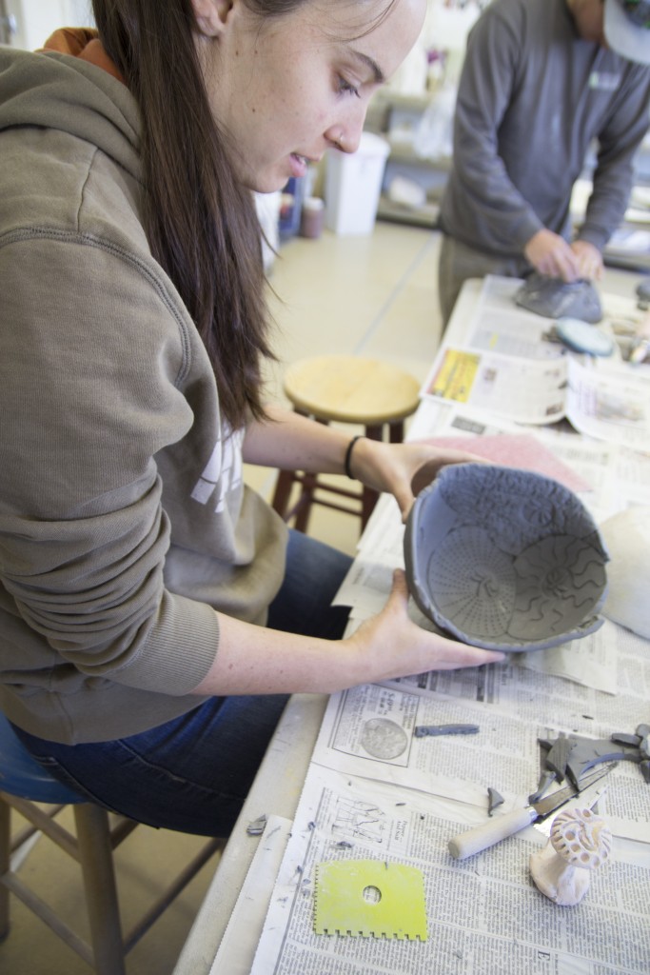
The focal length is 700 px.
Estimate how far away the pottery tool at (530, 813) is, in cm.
65.5
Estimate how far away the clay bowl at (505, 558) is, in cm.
95.8
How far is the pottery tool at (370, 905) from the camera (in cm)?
58.9
